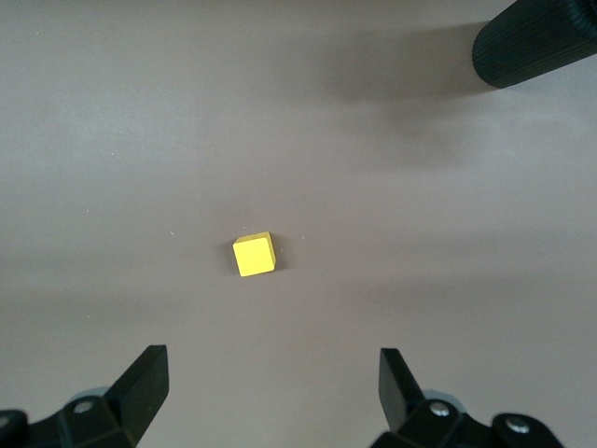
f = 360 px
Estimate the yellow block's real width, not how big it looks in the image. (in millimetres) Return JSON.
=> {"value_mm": 54}
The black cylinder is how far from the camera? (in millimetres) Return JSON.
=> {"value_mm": 377}
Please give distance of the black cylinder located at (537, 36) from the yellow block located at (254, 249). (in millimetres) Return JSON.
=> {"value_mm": 412}
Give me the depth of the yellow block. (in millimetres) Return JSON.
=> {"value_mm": 506}
